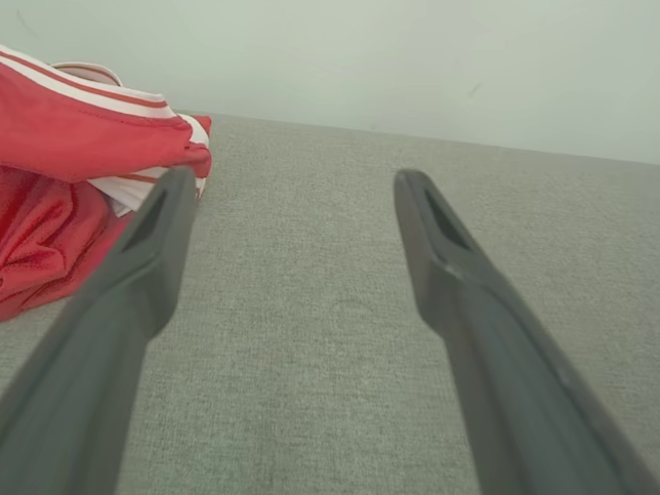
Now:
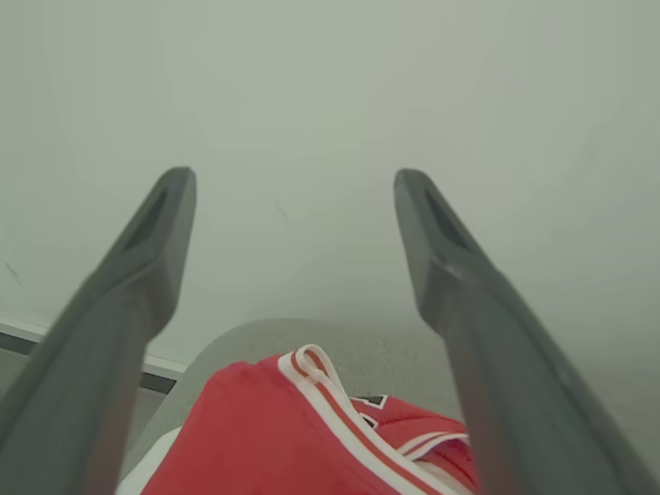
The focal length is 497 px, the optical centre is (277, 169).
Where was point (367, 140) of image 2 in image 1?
out of view
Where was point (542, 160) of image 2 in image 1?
out of view
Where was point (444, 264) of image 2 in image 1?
on the gripper
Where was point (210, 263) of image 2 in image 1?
out of view
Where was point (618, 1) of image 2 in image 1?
out of view
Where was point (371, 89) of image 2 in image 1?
out of view
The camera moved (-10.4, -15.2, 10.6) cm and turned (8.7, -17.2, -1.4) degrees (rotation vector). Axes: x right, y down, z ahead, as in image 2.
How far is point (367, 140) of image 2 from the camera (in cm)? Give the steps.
Same point in image 1: out of view, so can't triangulate
Depth by eye ≈ 54.1 cm
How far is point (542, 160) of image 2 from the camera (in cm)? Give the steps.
Same point in image 1: out of view, so can't triangulate
Depth by eye ≈ 49.4 cm
